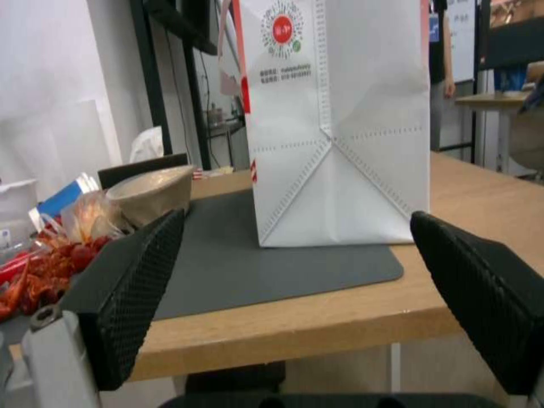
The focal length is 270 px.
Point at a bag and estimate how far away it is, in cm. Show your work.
Pixel: (340, 124)
Edges: (246, 124), (429, 117)
Size in the image = sqrt((429 - 246)^2 + (124 - 117)^2) = 183 px
Real size ≈ 18.9 cm
Depth = focal length * real size / size in the image = 270 * 18.9 / 183 = 27.9 cm
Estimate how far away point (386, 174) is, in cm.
28.4
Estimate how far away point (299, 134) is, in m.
0.304
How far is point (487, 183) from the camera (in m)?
0.394
